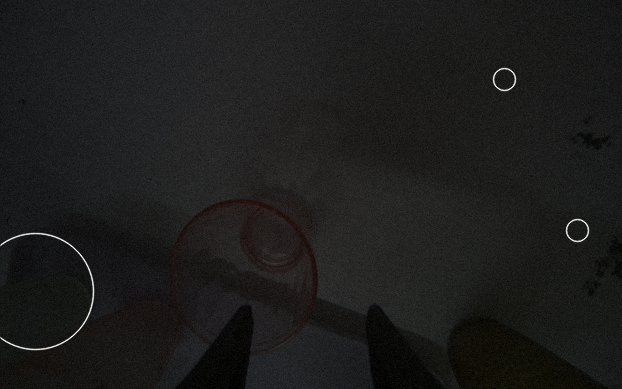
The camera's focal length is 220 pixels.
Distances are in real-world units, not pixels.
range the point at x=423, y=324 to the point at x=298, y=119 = 187 mm
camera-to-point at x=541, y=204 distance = 167 mm
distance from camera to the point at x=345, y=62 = 168 mm
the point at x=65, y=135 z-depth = 185 mm
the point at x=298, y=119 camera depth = 173 mm
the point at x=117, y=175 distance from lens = 184 mm
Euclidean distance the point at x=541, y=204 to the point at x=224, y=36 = 273 mm
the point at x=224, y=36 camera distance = 171 mm
